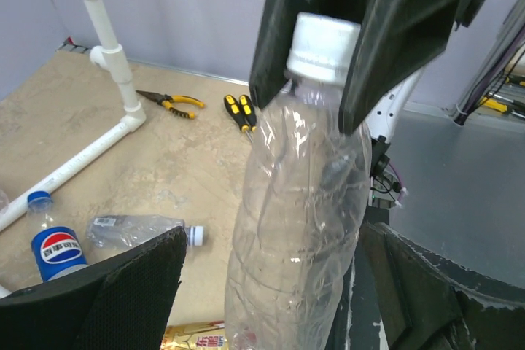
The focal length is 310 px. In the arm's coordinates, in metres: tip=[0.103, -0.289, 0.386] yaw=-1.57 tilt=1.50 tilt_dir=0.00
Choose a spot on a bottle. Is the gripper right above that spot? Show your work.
Bottle: at (307, 180)
Spot straight below the gripper: (281, 229)
Error right in the picture ≈ 0.009 m
Error up in the picture ≈ 0.002 m
Picture right, in the arm's axes = (cos(yaw), sin(yaw)) = (cos(-1.57), sin(-1.57)) = (0.001, -1.000)
Picture up, in the arm's axes = (-sin(yaw), cos(yaw)) = (1.000, 0.001)
Move = error right * picture right + error up * picture up = 0.009 * (0.001, -1.000) + 0.002 * (1.000, 0.001) = (0.002, -0.009) m
New position = tip + move = (0.103, -0.289) + (0.002, -0.009) = (0.105, -0.298) m
Distance to move = sqrt(0.002^2 + (-0.009)^2) = 0.009 m
Lined up (within 0.02 m)? 0.009 < 0.02, so yes
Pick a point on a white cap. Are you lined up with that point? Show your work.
White cap: at (326, 36)
Spot straight below the gripper: (281, 229)
Error right in the picture ≈ 0.012 m
Error up in the picture ≈ 0.032 m
Picture right, in the arm's axes = (cos(yaw), sin(yaw)) = (cos(-1.57), sin(-1.57)) = (0.001, -1.000)
Picture up, in the arm's axes = (-sin(yaw), cos(yaw)) = (1.000, 0.001)
Move = error right * picture right + error up * picture up = 0.012 * (0.001, -1.000) + 0.032 * (1.000, 0.001) = (0.032, -0.012) m
New position = tip + move = (0.103, -0.289) + (0.032, -0.012) = (0.135, -0.301) m
Distance to move = sqrt(0.032^2 + (-0.012)^2) = 0.034 m
Lined up (within 0.02 m)? 0.034 >= 0.02, so no
